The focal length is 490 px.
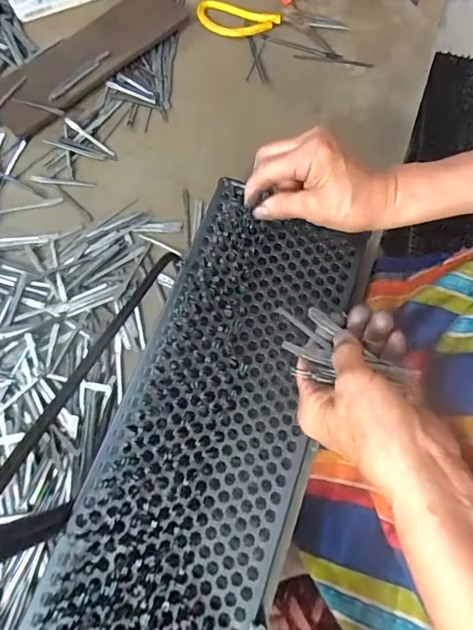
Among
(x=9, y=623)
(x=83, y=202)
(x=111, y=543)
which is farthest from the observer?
(x=83, y=202)

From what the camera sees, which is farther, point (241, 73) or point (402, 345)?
point (241, 73)

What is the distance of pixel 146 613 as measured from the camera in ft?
1.219

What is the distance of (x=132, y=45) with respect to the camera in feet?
1.805

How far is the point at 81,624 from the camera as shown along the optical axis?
37.1 cm

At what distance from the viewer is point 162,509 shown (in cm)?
38.6

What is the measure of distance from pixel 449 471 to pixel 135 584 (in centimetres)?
22.1

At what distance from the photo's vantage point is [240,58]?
0.549m

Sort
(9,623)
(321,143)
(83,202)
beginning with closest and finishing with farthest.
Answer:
1. (321,143)
2. (9,623)
3. (83,202)

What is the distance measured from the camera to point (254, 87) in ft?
1.776

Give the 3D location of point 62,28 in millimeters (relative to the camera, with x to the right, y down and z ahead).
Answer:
(-225, -370, 574)

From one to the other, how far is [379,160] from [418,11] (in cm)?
25.0

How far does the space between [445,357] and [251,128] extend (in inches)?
12.45

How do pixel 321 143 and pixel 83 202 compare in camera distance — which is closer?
pixel 321 143

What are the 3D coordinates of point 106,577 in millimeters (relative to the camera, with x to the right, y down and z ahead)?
(-86, 169, 379)

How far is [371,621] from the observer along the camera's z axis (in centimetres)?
46.0

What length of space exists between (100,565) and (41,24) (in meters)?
0.589

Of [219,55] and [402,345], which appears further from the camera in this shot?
[219,55]

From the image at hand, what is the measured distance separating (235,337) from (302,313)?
59 millimetres

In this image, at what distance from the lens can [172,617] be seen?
37.2cm

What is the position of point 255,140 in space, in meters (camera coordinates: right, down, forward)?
(0.022, -0.201, 0.530)

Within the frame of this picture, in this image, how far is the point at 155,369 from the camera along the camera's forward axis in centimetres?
40.7

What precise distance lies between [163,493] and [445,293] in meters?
0.286
